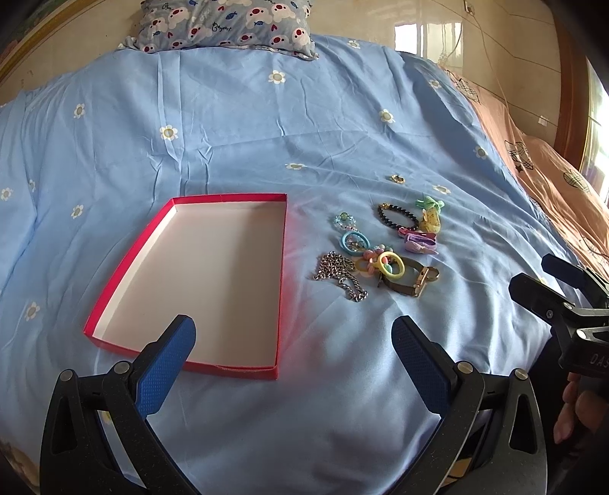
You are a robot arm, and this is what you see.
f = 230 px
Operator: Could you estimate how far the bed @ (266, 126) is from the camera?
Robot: 0.536m.
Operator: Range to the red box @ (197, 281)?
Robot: 0.265m.
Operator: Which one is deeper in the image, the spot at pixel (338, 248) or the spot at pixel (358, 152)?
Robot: The spot at pixel (358, 152).
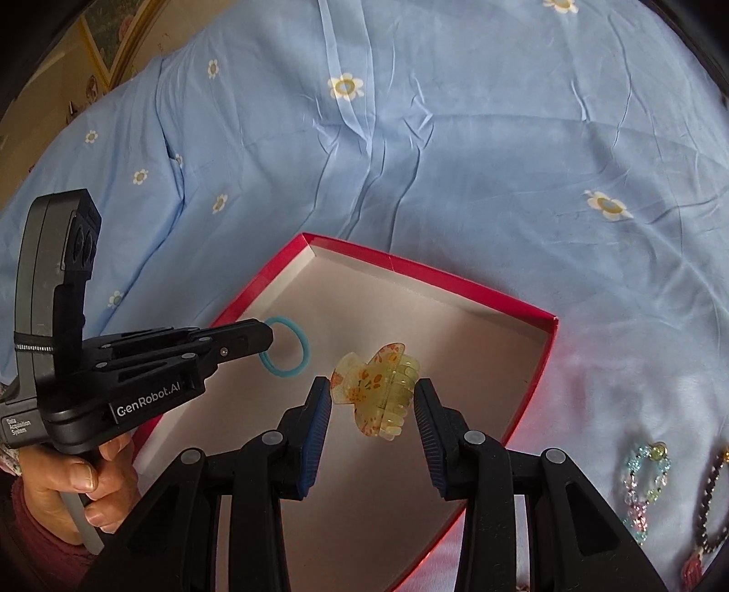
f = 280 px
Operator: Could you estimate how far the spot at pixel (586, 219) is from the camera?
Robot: 0.165m.
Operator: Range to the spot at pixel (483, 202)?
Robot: 0.211m.
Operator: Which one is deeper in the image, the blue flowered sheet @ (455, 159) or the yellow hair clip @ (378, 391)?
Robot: The blue flowered sheet.
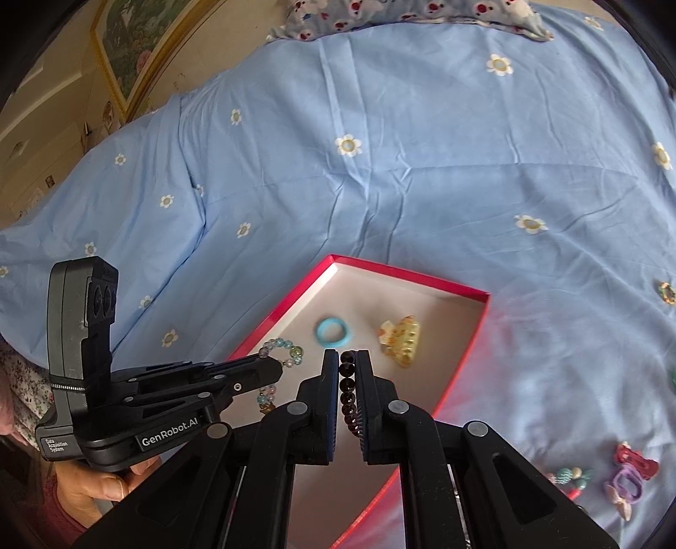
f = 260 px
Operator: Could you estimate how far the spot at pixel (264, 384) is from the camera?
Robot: 0.168m.
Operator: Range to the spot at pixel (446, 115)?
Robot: 0.337m.
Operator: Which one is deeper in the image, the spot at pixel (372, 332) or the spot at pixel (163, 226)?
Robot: The spot at pixel (163, 226).
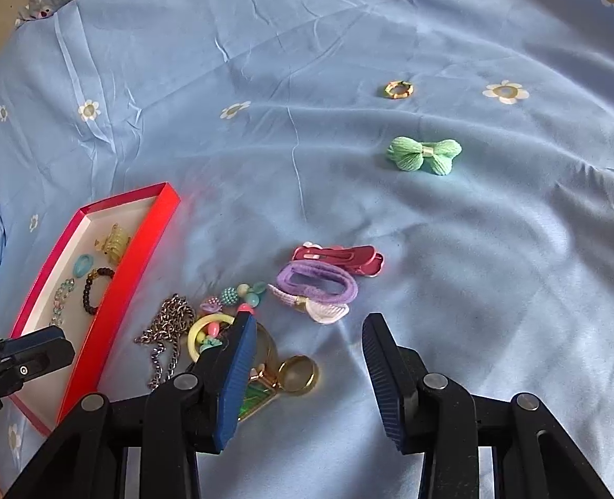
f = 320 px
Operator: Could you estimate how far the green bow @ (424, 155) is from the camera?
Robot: 0.194m.
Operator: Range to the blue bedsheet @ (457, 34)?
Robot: 0.317m.
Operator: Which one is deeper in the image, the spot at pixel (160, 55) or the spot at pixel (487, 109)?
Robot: The spot at pixel (160, 55).
